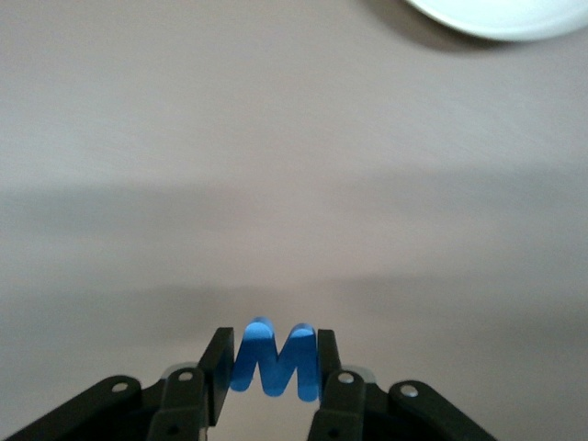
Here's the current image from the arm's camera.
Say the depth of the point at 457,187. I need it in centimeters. 24.5 cm
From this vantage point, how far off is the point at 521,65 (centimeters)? 23.4 cm
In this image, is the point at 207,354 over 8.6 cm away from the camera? yes
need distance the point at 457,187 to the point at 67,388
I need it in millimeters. 316 mm
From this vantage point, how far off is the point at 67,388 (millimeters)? 260 mm
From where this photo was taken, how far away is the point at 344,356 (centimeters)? 26.1 cm
